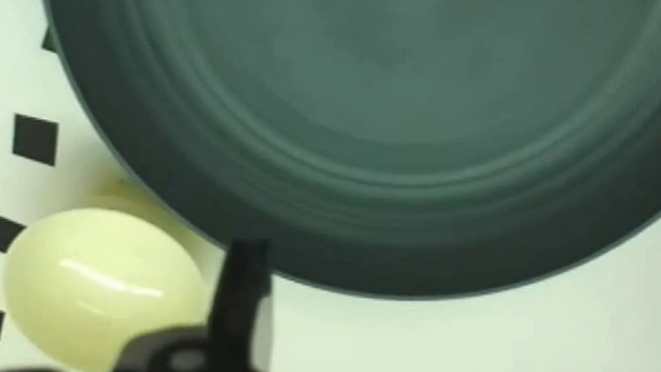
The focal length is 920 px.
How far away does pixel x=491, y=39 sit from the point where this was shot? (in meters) The depth is 0.341 m.
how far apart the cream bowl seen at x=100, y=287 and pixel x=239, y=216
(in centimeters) Estimated: 7.7 cm.
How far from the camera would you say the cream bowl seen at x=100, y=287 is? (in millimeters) About 394 mm.
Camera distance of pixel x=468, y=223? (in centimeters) That's 37.2 cm.
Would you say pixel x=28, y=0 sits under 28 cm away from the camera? no
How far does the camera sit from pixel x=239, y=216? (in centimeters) Roughly 36.1 cm from the viewpoint.
